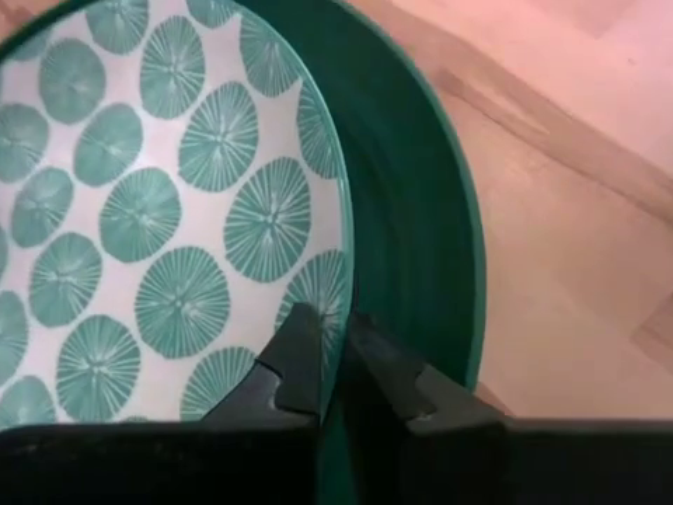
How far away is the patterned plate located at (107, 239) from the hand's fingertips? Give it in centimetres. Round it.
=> 10 centimetres
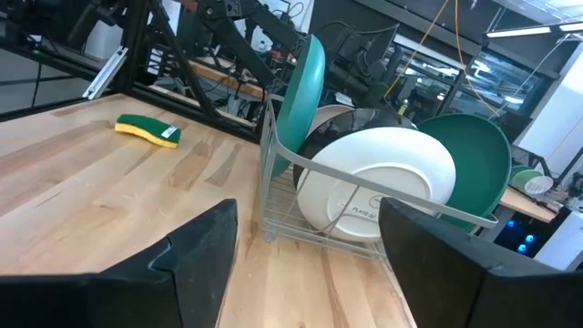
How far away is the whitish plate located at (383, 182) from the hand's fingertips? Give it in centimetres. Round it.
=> 27 centimetres
